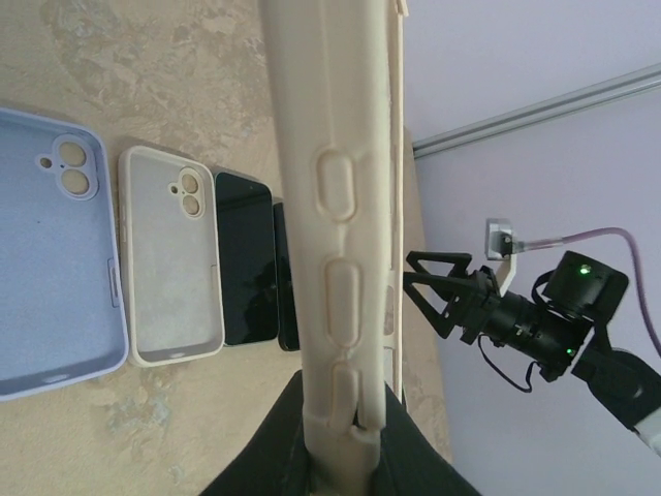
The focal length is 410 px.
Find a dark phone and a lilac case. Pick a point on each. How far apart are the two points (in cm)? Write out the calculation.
Dark phone: pixel (287, 336), depth ≈ 38.2 cm
Lilac case: pixel (63, 324), depth ≈ 22.4 cm
Offset in the image plane ≈ 11.6 cm
Depth offset = 38.2 - 22.4 = 15.8 cm
Straight-line distance = √(offset in the image plane² + depth offset²) = √(11.6² + 15.8²) = 19.6 cm
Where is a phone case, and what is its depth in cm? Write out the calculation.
Location: (170, 274)
Opposite edges: (162, 152), (177, 361)
Apparent size = √((177 - 162)² + (361 - 152)²) = 210 px
Real size ≈ 15.1 cm
Distance from the camera = focal length × real size / apparent size = 410 × 15.1 / 210 = 29.5 cm
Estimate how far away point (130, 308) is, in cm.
25.2
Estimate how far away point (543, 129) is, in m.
0.76
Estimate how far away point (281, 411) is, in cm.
7.1
